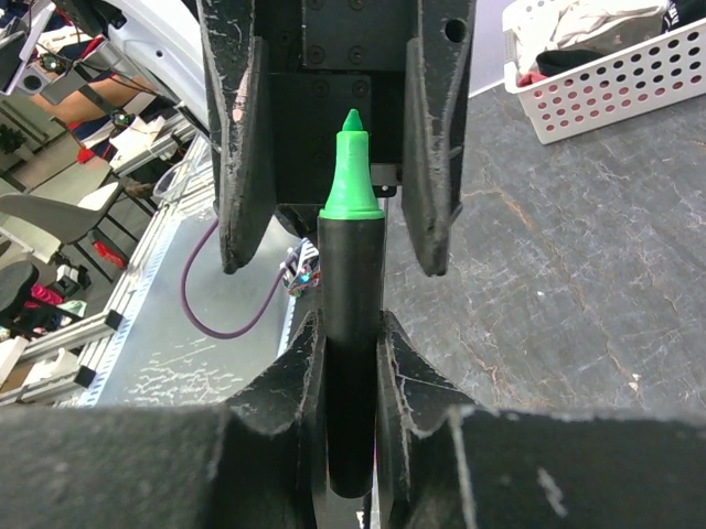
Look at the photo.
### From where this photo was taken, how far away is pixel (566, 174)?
Estimated at 19.2 inches.

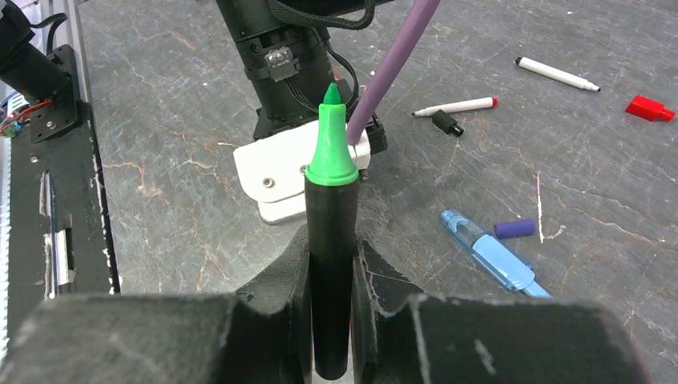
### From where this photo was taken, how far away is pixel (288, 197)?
Estimated at 6.8 inches.

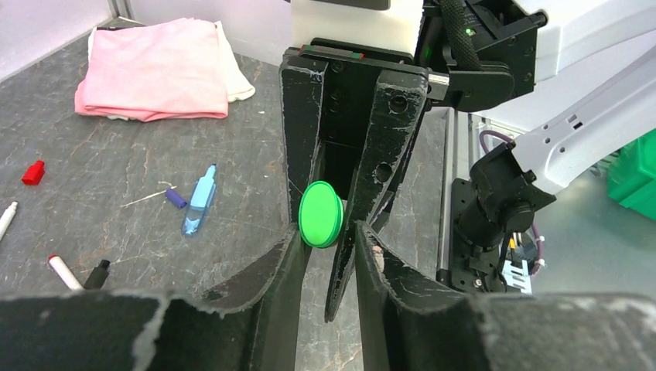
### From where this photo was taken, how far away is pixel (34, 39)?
Estimated at 22.1 inches.

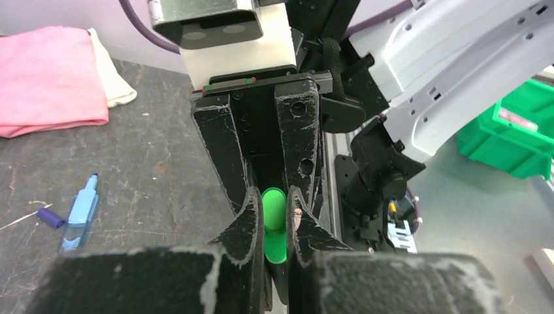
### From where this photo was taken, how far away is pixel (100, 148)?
Estimated at 16.0 inches.

